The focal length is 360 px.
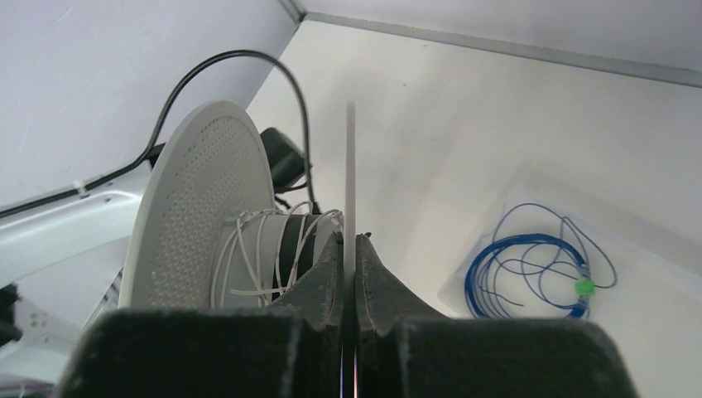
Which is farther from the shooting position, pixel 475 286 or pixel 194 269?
pixel 475 286

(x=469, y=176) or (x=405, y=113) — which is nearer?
(x=469, y=176)

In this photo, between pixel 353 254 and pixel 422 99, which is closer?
pixel 353 254

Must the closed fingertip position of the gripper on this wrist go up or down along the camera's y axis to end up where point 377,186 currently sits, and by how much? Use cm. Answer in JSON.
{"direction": "up", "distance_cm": 3.8}

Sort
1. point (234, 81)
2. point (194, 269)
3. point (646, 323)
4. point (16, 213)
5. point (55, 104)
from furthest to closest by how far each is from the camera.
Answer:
point (234, 81) → point (55, 104) → point (646, 323) → point (16, 213) → point (194, 269)

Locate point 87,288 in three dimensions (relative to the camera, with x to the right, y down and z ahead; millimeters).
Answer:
(-577, 192, 763)

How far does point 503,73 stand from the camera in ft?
1.843

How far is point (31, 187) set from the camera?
0.617 m

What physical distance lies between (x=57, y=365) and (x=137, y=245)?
46.4 centimetres

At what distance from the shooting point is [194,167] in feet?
0.463

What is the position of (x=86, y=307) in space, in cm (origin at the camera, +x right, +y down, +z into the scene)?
(-58.9, 23.8, 77.7)

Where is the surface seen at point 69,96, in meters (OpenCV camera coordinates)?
(-0.489, -0.176, 0.607)

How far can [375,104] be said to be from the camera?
0.653 meters

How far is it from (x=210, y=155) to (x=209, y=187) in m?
0.014

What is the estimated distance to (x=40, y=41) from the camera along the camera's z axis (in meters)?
0.555

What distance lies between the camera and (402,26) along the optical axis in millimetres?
694

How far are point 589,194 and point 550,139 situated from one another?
0.092 metres

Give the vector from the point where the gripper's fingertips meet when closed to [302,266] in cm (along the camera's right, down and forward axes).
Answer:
(-2.2, 1.4, 1.5)

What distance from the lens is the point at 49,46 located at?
22.17 inches

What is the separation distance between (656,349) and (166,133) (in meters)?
0.858

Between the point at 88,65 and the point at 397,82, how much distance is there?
54.0 cm

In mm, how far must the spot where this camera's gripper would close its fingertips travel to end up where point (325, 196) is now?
485

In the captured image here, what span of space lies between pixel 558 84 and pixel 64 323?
0.736 m

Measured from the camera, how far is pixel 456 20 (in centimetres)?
61.0

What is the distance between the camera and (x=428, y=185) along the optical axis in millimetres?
552

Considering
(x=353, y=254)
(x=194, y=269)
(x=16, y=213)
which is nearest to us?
(x=353, y=254)

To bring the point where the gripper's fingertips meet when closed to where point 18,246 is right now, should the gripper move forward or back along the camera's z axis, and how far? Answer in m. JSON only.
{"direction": "forward", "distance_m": 0.146}
